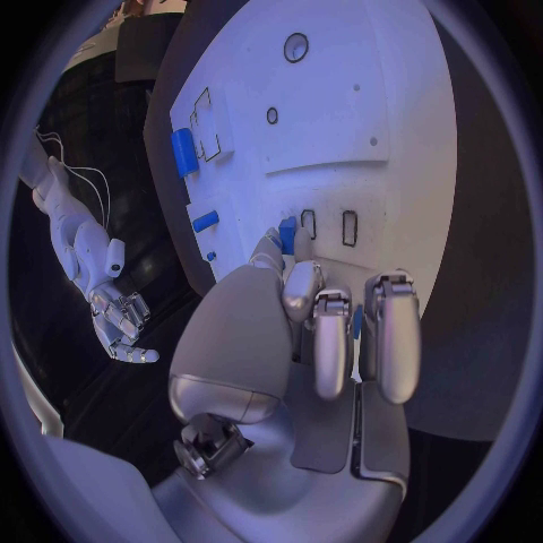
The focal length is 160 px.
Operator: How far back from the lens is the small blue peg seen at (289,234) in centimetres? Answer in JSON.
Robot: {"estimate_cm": 13.1}
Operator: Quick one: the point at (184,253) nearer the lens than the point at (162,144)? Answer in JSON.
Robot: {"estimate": false}
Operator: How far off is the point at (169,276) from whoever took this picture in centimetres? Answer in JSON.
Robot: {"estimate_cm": 92.1}
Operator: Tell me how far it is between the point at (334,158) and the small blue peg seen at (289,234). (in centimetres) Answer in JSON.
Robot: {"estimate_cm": 6.2}
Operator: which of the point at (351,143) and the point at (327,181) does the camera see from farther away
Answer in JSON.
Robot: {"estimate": "point at (327,181)"}
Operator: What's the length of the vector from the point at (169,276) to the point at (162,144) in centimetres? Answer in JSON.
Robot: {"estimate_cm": 84.2}
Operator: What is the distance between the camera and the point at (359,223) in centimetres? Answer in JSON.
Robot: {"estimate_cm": 10.7}
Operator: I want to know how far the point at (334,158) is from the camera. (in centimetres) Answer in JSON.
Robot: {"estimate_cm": 9.7}
